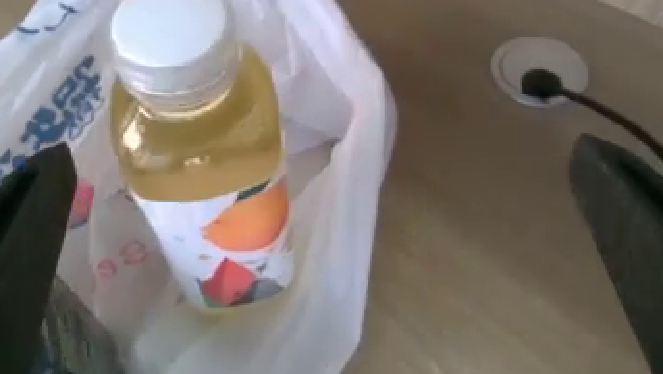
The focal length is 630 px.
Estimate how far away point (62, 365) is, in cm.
23.3
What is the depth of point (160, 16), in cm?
18.8
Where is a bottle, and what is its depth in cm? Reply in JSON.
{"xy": [197, 135], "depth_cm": 20.2}
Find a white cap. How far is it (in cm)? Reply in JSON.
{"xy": [170, 29], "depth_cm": 18.4}
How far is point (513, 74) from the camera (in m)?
0.390
